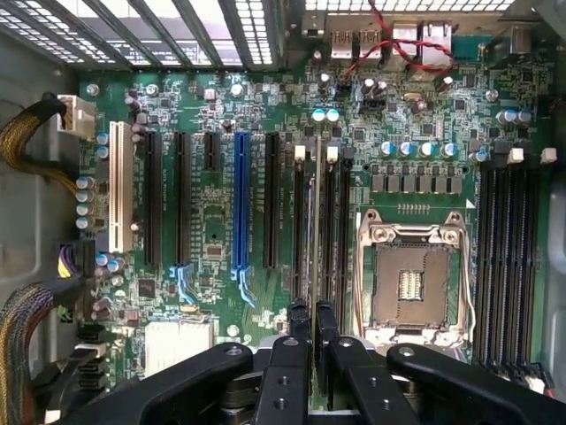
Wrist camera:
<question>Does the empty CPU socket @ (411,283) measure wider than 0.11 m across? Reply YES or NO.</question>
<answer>NO</answer>
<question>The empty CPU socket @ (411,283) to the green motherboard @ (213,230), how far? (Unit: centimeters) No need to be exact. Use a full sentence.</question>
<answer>The straight-line distance between the empty CPU socket @ (411,283) and the green motherboard @ (213,230) is 14 cm.</answer>
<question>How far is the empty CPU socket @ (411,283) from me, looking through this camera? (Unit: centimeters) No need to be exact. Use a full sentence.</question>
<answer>The z-distance from the camera to the empty CPU socket @ (411,283) is 24 cm.</answer>
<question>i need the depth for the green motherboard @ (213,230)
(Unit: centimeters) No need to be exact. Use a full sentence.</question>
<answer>Seen from the camera, the green motherboard @ (213,230) lies at a depth of 24 cm.</answer>
